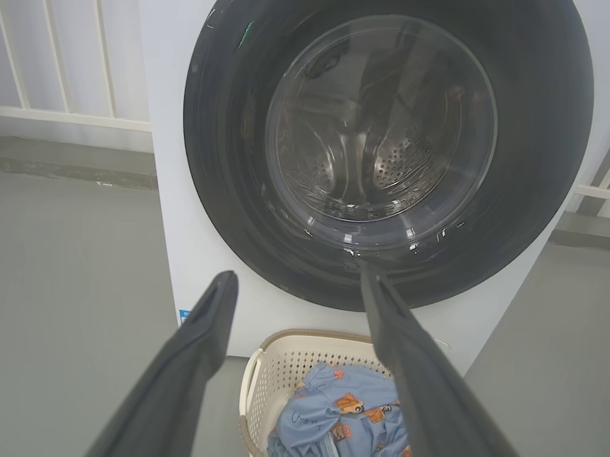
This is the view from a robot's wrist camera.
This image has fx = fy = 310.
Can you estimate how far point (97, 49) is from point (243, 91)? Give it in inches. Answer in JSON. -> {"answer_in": 41.6}
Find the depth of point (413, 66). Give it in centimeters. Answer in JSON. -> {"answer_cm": 37.8}
